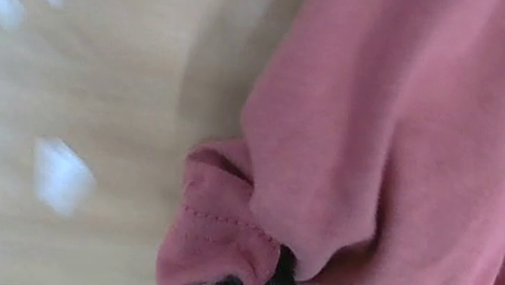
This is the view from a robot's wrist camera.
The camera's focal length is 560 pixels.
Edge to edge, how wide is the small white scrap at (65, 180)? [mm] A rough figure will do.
14 mm
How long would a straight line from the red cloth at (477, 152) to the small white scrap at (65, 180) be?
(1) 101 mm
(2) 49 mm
1
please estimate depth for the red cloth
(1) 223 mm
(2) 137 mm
2
